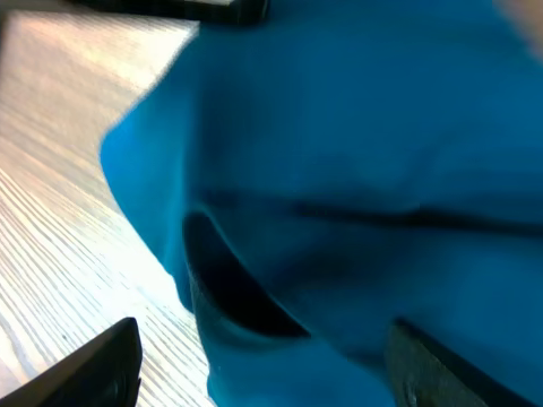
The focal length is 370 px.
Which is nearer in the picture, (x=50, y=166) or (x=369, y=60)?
(x=369, y=60)

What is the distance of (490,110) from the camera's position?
0.151 metres

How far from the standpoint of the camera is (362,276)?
181 millimetres

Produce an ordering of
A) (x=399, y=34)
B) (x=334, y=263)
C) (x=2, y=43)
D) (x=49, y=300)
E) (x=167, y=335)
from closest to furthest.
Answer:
1. (x=399, y=34)
2. (x=334, y=263)
3. (x=167, y=335)
4. (x=49, y=300)
5. (x=2, y=43)

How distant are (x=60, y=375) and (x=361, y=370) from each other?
0.151 meters

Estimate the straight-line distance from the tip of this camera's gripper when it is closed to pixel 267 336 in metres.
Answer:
0.103

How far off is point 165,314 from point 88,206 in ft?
0.342

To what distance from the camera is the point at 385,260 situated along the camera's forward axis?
0.177m

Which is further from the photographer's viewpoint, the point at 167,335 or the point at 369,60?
the point at 167,335

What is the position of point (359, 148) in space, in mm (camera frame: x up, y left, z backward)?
(26, -41, -171)

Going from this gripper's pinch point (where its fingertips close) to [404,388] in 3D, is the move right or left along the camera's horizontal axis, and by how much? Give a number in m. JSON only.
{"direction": "right", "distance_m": 0.031}

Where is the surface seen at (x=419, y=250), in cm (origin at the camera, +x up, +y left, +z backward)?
(-2.2, -6.9, -17.2)

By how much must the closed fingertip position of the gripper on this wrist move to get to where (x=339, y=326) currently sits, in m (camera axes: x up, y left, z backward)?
(-0.027, -0.034, -0.088)

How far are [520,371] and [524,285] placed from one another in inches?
1.44

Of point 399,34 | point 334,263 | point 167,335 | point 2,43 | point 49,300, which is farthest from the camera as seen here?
point 2,43

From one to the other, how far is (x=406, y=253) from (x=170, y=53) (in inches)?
7.63

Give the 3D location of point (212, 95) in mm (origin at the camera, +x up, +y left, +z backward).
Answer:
(55, 30, -185)

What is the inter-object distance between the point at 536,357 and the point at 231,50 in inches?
7.60

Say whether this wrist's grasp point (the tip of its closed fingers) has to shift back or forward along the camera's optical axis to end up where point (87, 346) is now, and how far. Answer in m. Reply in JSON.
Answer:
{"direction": "back", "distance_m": 0.020}

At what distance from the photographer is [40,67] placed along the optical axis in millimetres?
304

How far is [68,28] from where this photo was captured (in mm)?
290

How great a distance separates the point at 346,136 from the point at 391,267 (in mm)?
66

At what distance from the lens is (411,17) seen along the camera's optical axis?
0.160m

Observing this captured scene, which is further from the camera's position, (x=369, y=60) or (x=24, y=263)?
(x=24, y=263)

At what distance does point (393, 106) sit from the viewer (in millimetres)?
164

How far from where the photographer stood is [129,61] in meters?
0.260

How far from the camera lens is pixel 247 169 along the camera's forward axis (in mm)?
188
